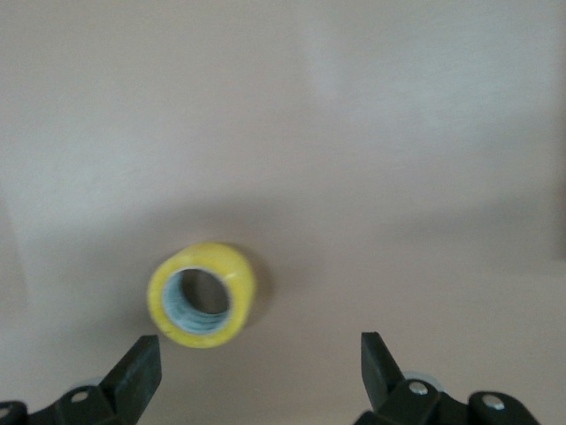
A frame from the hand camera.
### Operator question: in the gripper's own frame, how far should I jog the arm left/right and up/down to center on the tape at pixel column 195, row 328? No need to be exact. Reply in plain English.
The sideways and vertical offset from the gripper's axis to the tape at pixel column 195, row 328 is 0.09 metres to the left and 0.09 metres down.

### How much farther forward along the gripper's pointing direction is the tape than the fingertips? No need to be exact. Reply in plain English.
For the fingertips to be even with the tape, the arm must advance 0.21 metres.

